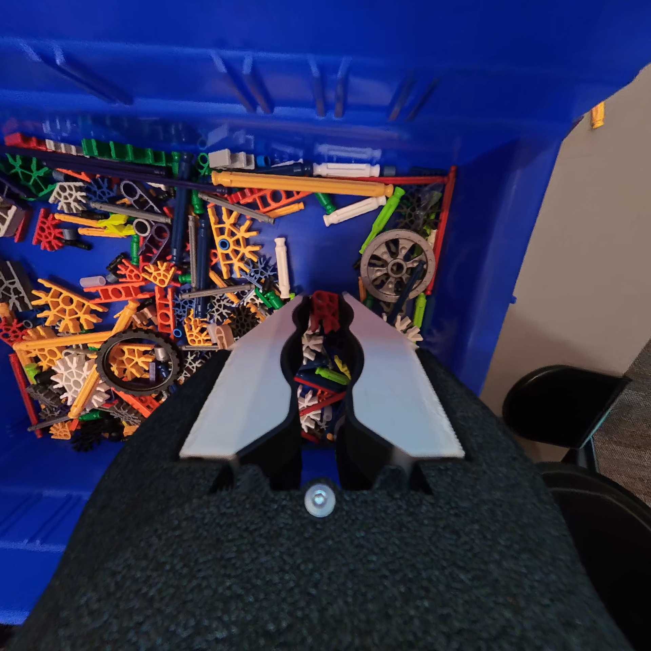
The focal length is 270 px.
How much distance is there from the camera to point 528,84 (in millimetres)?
69

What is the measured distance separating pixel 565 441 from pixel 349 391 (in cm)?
21.1

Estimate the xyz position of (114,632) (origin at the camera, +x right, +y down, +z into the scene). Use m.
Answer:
(-0.029, 0.042, 0.037)

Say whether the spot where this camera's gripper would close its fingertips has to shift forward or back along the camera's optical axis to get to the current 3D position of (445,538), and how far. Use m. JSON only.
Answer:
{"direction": "back", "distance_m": 0.106}

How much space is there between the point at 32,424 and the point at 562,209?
35.4 cm

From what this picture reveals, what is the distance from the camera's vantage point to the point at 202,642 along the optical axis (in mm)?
37

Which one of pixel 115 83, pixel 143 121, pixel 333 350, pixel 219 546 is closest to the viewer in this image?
pixel 219 546

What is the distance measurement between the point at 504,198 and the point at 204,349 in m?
0.168

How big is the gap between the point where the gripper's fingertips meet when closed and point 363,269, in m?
0.026

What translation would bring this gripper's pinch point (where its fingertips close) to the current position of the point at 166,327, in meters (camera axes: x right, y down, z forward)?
(-0.099, 0.017, 0.019)

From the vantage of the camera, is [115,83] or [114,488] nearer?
[114,488]

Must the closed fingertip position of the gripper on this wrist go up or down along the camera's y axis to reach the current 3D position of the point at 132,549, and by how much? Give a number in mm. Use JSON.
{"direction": "down", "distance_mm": 53}

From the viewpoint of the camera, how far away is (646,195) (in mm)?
142

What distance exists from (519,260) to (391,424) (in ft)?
0.285

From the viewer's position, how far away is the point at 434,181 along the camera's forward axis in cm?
13.3

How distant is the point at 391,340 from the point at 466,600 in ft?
0.224

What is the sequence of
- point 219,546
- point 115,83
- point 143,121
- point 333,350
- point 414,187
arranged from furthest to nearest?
point 333,350, point 414,187, point 143,121, point 115,83, point 219,546

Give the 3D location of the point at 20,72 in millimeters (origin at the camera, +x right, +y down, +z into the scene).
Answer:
(-85, -71, 76)

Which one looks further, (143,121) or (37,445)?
(37,445)

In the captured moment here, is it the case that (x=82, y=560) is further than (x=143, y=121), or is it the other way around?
(x=143, y=121)

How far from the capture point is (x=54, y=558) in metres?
0.137

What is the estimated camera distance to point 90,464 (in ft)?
0.589

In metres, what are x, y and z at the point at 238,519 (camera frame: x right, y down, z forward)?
(-0.015, 0.034, 0.048)

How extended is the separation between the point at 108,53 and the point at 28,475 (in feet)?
0.764

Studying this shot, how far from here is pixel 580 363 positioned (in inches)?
7.02

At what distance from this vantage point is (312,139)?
108mm

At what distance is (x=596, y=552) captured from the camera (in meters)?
0.130
